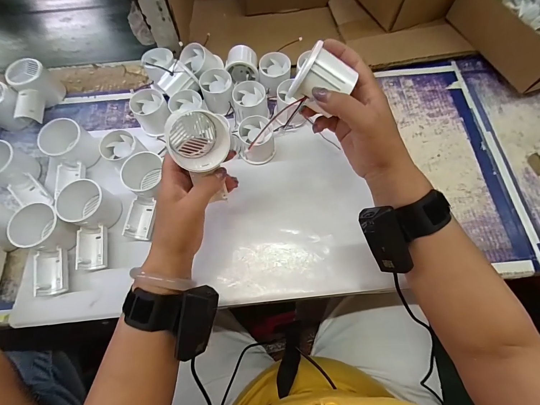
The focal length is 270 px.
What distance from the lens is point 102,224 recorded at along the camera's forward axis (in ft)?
1.202

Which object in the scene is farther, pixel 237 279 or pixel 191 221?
pixel 237 279

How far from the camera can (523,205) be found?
382 mm

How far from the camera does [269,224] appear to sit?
1.242 ft

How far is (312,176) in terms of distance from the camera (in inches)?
15.31

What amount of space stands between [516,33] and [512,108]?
11.2cm

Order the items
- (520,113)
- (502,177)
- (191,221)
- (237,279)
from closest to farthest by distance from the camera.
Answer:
(191,221)
(237,279)
(502,177)
(520,113)

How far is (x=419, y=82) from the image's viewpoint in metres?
0.463

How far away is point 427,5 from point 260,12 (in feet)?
1.010

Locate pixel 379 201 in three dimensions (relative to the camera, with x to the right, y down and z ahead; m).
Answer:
(0.119, -0.001, 0.289)

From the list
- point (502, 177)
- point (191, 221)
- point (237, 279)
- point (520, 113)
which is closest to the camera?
point (191, 221)

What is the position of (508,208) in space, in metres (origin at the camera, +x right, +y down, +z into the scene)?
(0.341, 0.008, 0.382)

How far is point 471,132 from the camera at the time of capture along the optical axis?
426 mm

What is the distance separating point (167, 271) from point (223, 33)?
467 millimetres

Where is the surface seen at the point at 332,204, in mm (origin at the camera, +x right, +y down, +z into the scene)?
(90, 2, 383)

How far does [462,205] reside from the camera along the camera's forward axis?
0.385m

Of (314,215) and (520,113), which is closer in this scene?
(314,215)

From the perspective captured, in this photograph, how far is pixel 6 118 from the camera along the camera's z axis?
419 mm

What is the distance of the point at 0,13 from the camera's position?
88.2cm

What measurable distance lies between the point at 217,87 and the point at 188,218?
0.845 ft

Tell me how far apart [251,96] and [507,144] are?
16.05 inches

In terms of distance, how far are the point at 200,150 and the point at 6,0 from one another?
1.081m

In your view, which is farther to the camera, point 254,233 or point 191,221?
point 254,233
